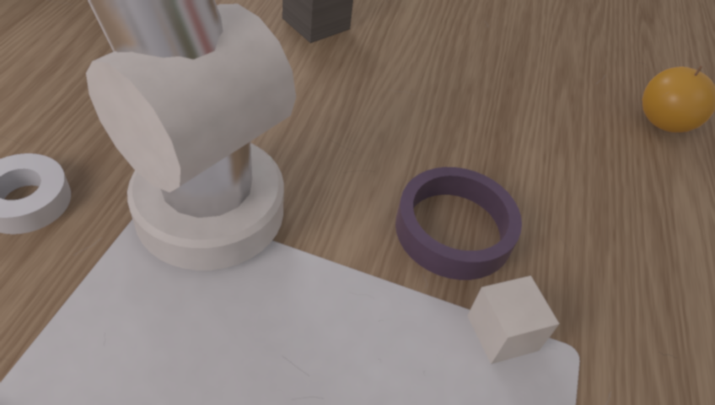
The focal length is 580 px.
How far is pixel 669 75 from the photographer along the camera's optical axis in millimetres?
556

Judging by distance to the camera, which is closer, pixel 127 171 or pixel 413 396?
pixel 413 396

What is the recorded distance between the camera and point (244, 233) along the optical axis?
0.404 metres

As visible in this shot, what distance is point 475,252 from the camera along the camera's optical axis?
42.8 centimetres

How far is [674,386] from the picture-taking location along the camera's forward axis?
1.317ft

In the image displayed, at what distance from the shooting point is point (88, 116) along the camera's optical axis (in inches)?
20.15

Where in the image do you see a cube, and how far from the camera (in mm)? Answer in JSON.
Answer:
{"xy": [512, 319], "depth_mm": 376}

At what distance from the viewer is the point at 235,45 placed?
0.342 meters

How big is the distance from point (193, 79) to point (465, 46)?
400mm

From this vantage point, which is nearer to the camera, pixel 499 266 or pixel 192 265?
pixel 192 265

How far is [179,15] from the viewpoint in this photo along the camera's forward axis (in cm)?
31.6

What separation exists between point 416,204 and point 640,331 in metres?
0.193

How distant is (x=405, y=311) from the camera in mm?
416

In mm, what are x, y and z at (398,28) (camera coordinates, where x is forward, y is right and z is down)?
(656, 46, -196)

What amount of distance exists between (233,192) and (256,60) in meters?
0.099

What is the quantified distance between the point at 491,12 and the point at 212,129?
1.575 ft

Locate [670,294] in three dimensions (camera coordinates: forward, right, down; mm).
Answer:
(453, 244, 71)

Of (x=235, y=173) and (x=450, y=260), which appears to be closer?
(x=235, y=173)
